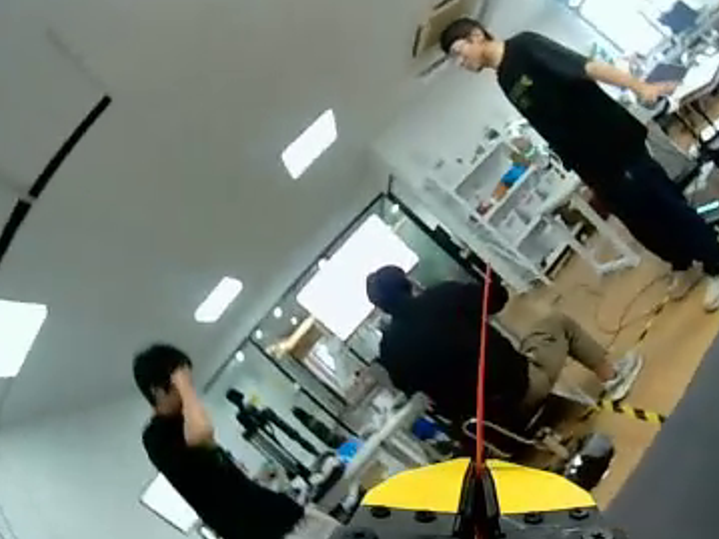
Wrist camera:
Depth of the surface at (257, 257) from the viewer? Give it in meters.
Its depth is about 4.876m.
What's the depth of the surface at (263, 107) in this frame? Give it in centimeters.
That's 274.9cm.
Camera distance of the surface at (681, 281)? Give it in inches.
Roughly 70.4in.
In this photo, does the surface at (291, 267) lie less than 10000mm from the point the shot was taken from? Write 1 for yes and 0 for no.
1
